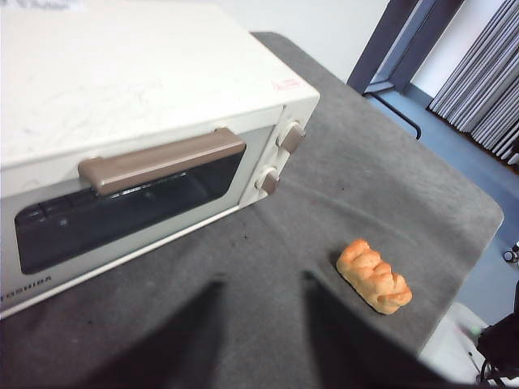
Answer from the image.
> Give me the width of the bread, please. Report lengths in cm. Number only.
5.9
> What's the depth of the bench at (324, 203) in this frame? Report lengths in cm. Number only.
62.4
